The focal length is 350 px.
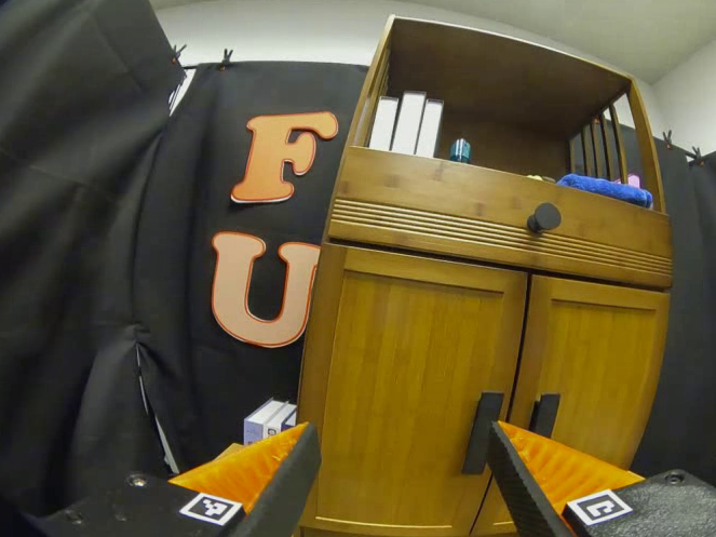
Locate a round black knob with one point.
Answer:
[544,217]

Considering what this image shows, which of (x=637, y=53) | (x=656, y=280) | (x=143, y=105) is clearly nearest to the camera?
(x=656, y=280)

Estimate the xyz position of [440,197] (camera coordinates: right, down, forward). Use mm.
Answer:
(107, -108, 439)

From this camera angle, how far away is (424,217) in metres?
0.43

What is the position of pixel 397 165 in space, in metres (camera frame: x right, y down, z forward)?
(0.052, -0.160, 0.451)

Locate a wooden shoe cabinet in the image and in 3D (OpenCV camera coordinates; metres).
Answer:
(485, 222), at (0.167, -0.070, 0.429)

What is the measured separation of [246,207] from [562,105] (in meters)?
0.89

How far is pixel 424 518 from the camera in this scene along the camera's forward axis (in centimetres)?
39.3

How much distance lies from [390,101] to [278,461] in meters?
0.64

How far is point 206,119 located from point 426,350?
3.234ft

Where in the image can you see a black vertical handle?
[483, 431]

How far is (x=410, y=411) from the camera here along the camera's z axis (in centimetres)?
41.0

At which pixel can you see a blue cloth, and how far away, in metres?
[606,189], 0.447 metres

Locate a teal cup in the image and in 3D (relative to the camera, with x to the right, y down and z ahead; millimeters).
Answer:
(460,150), at (221, -297, 697)

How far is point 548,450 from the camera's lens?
0.343ft

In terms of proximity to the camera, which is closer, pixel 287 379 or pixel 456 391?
pixel 456 391

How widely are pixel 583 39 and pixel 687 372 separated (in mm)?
2124

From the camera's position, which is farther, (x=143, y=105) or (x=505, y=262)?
(x=143, y=105)

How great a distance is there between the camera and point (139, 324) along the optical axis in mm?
809

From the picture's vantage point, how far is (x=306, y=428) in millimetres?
145

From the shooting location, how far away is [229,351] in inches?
34.70

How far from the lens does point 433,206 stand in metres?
0.44
